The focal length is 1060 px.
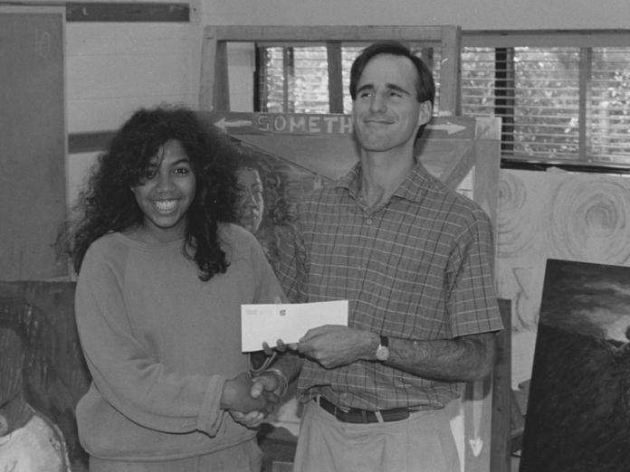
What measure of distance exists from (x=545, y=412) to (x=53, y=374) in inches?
66.0

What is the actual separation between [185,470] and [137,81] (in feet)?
9.90

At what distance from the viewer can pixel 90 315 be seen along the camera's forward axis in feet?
7.35

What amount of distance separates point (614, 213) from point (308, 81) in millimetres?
1962

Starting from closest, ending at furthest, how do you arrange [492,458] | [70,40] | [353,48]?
[492,458], [70,40], [353,48]

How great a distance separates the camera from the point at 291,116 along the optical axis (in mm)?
4144

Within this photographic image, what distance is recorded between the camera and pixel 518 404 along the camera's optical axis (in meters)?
4.36

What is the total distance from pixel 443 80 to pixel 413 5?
44.7 inches

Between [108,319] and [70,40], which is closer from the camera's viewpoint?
[108,319]

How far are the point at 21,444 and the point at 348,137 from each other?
5.37ft

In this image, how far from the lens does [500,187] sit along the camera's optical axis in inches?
192

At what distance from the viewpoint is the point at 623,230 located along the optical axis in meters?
4.57

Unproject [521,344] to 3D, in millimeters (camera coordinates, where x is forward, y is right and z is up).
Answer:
(4834, 944, -494)

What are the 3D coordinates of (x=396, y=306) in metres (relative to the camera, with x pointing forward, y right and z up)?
(2.33, 0.18, -0.16)

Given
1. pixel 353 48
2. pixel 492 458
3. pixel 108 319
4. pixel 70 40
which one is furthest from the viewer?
pixel 353 48

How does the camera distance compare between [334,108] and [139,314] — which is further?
[334,108]

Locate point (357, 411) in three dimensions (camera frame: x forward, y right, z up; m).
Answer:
(2.35, 0.10, -0.39)

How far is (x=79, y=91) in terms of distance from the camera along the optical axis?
15.2ft

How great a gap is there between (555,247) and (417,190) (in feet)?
8.28

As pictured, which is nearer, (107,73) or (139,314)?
(139,314)

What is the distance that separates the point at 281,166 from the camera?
4139 millimetres

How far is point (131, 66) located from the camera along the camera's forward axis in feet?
16.3

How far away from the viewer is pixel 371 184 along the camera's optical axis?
2.44 m
